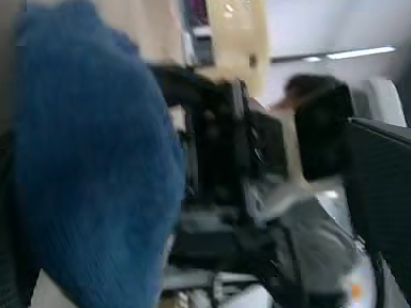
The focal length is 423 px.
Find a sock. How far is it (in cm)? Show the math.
Position in the image: (94, 195)
Edge pixels: (12, 174), (182, 174)
Apparent size = 182 - 12 = 170 px
True size: about 3.3 cm
Distance = focal length * true size / apparent size = 423 * 3.3 / 170 = 8.2 cm
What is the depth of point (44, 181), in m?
0.07
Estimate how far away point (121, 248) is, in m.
0.08
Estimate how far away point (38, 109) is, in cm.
7.6
